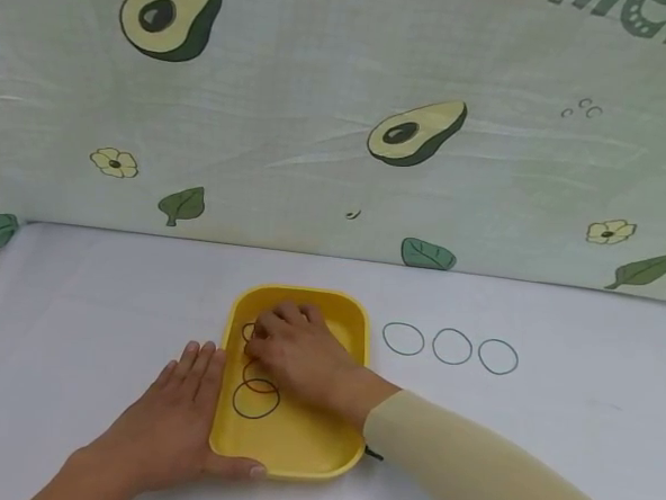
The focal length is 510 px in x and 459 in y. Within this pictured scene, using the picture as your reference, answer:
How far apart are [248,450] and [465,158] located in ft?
1.391

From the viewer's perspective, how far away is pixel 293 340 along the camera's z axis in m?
0.550

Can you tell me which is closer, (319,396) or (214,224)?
(319,396)

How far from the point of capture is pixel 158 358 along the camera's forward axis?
0.656 metres

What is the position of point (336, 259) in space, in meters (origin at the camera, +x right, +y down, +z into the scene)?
(0.006, 0.016, 0.766)

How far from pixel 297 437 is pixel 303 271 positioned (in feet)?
0.893

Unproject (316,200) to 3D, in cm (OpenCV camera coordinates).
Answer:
(-2.2, -7.0, 65.9)

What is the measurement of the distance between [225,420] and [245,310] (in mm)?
144

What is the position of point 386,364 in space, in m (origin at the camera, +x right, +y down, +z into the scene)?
(0.067, 0.160, 0.643)

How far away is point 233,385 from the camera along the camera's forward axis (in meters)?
0.587

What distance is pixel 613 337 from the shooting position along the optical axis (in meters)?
0.699

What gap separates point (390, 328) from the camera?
2.233ft

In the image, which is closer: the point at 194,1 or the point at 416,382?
the point at 194,1

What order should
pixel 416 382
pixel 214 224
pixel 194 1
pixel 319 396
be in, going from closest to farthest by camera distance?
1. pixel 194 1
2. pixel 319 396
3. pixel 416 382
4. pixel 214 224

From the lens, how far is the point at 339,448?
0.561 m

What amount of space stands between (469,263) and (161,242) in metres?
0.452

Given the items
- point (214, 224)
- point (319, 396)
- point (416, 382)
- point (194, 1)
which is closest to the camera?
point (194, 1)

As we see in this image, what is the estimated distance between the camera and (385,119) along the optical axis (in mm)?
536

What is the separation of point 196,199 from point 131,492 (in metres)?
0.397

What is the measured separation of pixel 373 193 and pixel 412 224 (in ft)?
0.257

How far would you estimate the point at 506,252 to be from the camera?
0.713 metres

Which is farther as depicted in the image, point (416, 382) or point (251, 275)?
point (251, 275)

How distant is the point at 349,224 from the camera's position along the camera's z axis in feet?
2.275
